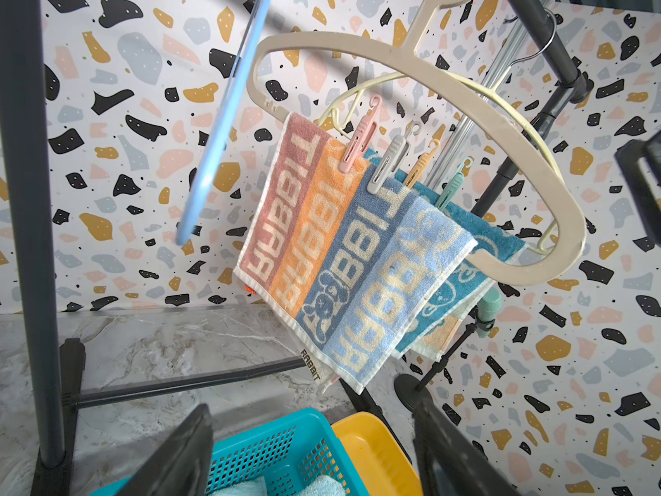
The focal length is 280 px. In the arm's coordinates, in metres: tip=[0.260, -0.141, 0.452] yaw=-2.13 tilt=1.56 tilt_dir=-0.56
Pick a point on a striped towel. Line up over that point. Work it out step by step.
Striped towel: at (348, 257)
Where the gripper would land: below the picture
Offset right in the picture: about 0.062 m
Offset up in the picture: about 0.224 m
Picture right, in the arm's axes = (cos(yaw), sin(yaw)) = (cos(-2.13), sin(-2.13)) = (-0.531, -0.848)
Picture up, in the arm's axes = (-sin(yaw), cos(yaw)) = (0.848, -0.531)
Move = offset right * picture right + offset up * picture up = 0.062 * (-0.531, -0.848) + 0.224 * (0.848, -0.531) = (0.157, -0.172) m
Goal = tip + move = (0.260, -0.141) + (0.157, -0.172) = (0.417, -0.313) m
Distance to move = sqrt(0.157^2 + (-0.172)^2) = 0.233 m
Lined up to begin with (within 0.02 m)? 0.233 >= 0.02, so no
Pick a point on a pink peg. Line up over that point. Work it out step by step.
Pink peg: at (360, 137)
Where the gripper would land: below the picture
Offset right in the picture: about 0.025 m
Offset up in the picture: about 0.247 m
Picture right, in the arm's axes = (cos(yaw), sin(yaw)) = (cos(-2.13), sin(-2.13)) = (-0.531, -0.848)
Picture up, in the arm's axes = (-sin(yaw), cos(yaw)) = (0.848, -0.531)
Move = offset right * picture right + offset up * picture up = 0.025 * (-0.531, -0.848) + 0.247 * (0.848, -0.531) = (0.196, -0.152) m
Goal = tip + move = (0.260, -0.141) + (0.196, -0.152) = (0.456, -0.293) m
Distance to move = sqrt(0.196^2 + (-0.152)^2) = 0.248 m
Lined up to begin with (within 0.02 m)? 0.248 >= 0.02, so no
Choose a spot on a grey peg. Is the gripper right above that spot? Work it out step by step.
Grey peg: at (389, 166)
Where the gripper would land: below the picture
Offset right in the picture: about 0.057 m
Offset up in the picture: about 0.221 m
Picture right, in the arm's axes = (cos(yaw), sin(yaw)) = (cos(-2.13), sin(-2.13)) = (-0.531, -0.848)
Picture up, in the arm's axes = (-sin(yaw), cos(yaw)) = (0.848, -0.531)
Move = offset right * picture right + offset up * picture up = 0.057 * (-0.531, -0.848) + 0.221 * (0.848, -0.531) = (0.157, -0.166) m
Goal = tip + move = (0.260, -0.141) + (0.157, -0.166) = (0.417, -0.307) m
Distance to move = sqrt(0.157^2 + (-0.166)^2) = 0.228 m
Lined up (within 0.02 m)? 0.228 >= 0.02, so no
